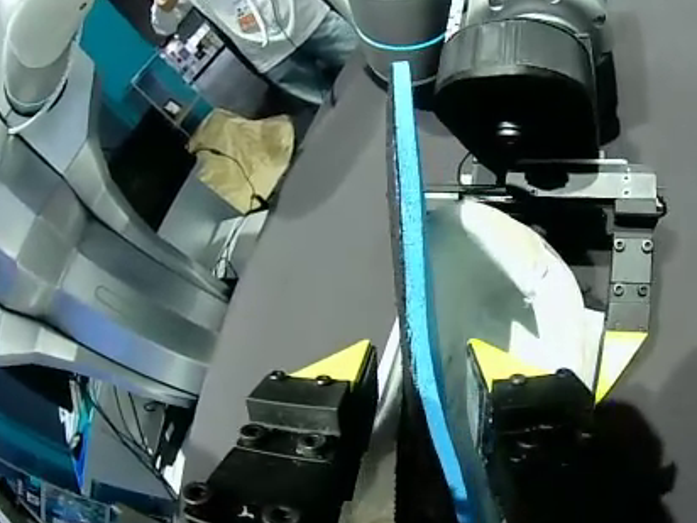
| the point at (214,379) distance from the point at (332,344) (mm) | 185 |
| which farther the point at (312,165) or the point at (269,166) | point at (269,166) |
| the point at (335,295) observed depth (mm) | 315 |
